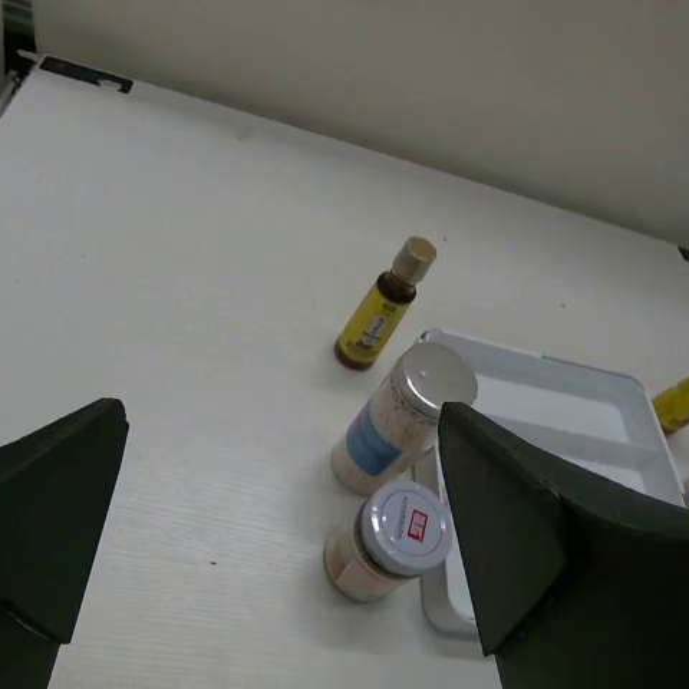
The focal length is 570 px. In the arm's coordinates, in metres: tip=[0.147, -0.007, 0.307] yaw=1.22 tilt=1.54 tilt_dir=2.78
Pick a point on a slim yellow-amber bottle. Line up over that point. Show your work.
Slim yellow-amber bottle: pixel (382, 309)
Spot straight below the gripper: (155, 634)
Offset right in the image ≈ 0.147 m
Offset up in the image ≈ 0.251 m
Image right, in the arm's axes = (cos(yaw), sin(yaw)) = (cos(1.22), sin(1.22)) = (0.344, 0.939)
Image up, in the arm's axes = (-sin(yaw), cos(yaw)) = (-0.939, 0.344)
Move = offset right × image right + offset up × image up = 0.147 × (0.344, 0.939) + 0.251 × (-0.939, 0.344) = (-0.185, 0.224) m
New position = tip + move = (0.147, -0.007) + (-0.185, 0.224) = (-0.038, 0.217) m
Length of the move = √((-0.185)² + 0.224²) = 0.291 m
Lined up before the move (within 0.02 m)? 0.291 ≥ 0.02, so no
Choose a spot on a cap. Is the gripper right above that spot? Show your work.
Cap: pixel (406, 534)
Spot straight below the gripper: (155, 634)
Offset right in the image ≈ 0.145 m
Offset up in the image ≈ 0.051 m
Image right, in the arm's axes = (cos(yaw), sin(yaw)) = (cos(1.22), sin(1.22)) = (0.344, 0.939)
Image up, in the arm's axes = (-sin(yaw), cos(yaw)) = (-0.939, 0.344)
Move = offset right × image right + offset up × image up = 0.145 × (0.344, 0.939) + 0.051 × (-0.939, 0.344) = (0.002, 0.154) m
New position = tip + move = (0.147, -0.007) + (0.002, 0.154) = (0.149, 0.147) m
Length of the move = √(0.002² + 0.154²) = 0.154 m
Lined up (within 0.02 m)? 0.154 ≥ 0.02, so no
